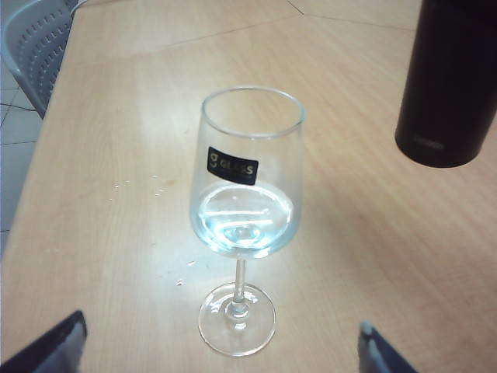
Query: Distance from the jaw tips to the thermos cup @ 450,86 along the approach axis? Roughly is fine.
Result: 15 cm
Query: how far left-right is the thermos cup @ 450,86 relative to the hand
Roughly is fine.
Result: 12 cm to the right
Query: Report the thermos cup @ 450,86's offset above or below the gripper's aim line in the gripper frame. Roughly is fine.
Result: 3 cm up
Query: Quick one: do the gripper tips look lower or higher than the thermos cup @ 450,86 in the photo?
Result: lower
